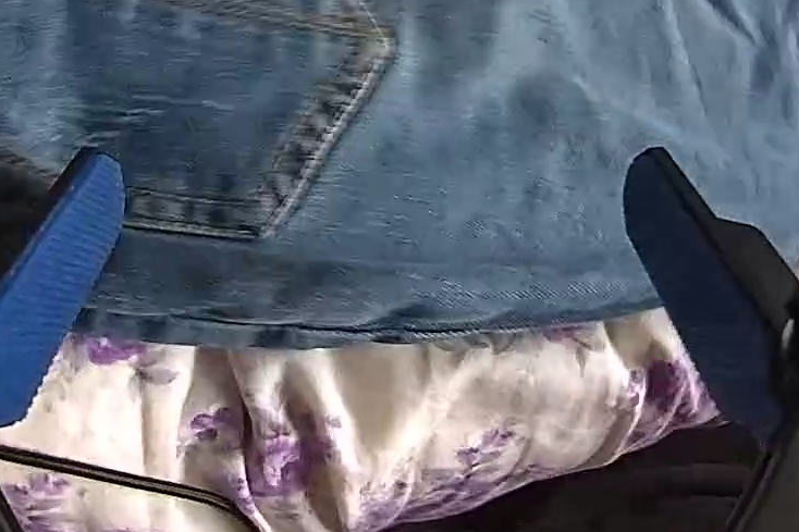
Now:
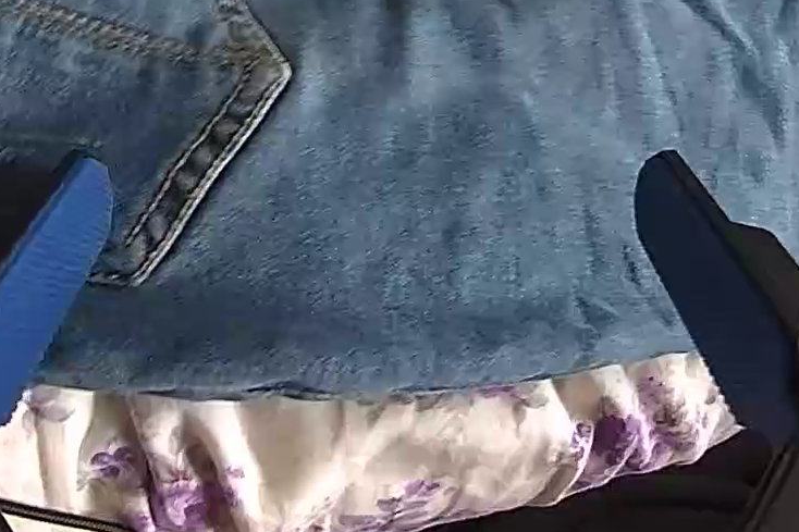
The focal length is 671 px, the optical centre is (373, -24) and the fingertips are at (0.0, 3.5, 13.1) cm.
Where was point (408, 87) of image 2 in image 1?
[489, 65]
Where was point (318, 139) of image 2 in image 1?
[415, 109]
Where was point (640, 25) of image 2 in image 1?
[671, 18]
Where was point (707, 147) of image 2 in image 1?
[730, 125]
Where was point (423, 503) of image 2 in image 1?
[498, 454]
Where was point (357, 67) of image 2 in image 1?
[445, 46]
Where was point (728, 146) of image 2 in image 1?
[747, 124]
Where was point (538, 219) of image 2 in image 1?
[600, 183]
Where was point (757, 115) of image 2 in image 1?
[771, 97]
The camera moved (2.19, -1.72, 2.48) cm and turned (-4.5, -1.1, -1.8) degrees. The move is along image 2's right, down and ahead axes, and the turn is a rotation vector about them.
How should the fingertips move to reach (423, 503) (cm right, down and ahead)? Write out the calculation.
In image 1: (498, 454)
Lens distortion: too large to triangulate
Depth by eye: about 14.2 cm
Right of the camera: about 1.4 cm
Down from the camera: about 14.5 cm
Offset = (right, down, depth) - fingertips = (1.4, 14.5, 14.2) - (0.0, 3.5, 13.1) = (1.4, 11.0, 1.1) cm
Between the fingers? no
